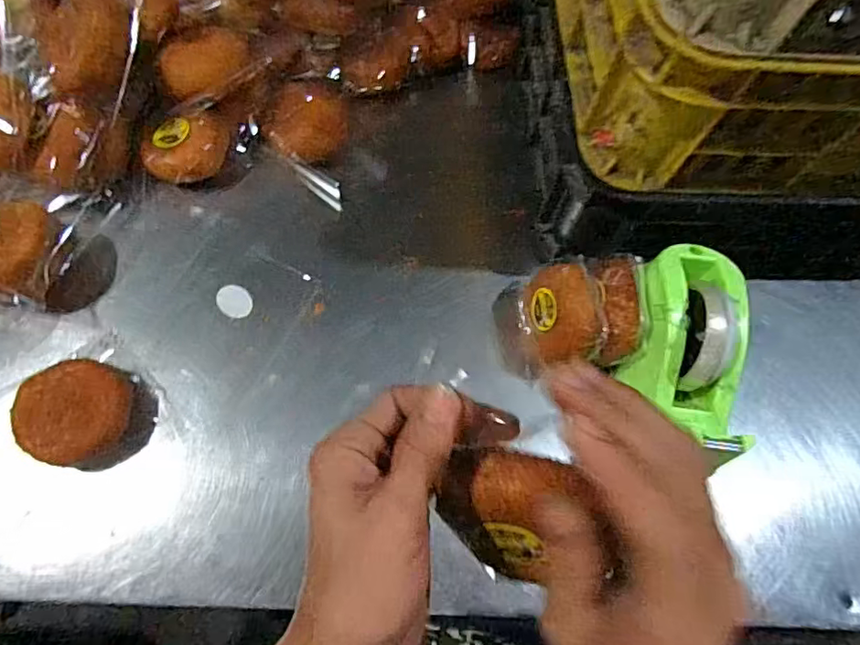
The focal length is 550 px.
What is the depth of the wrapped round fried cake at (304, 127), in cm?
62.1
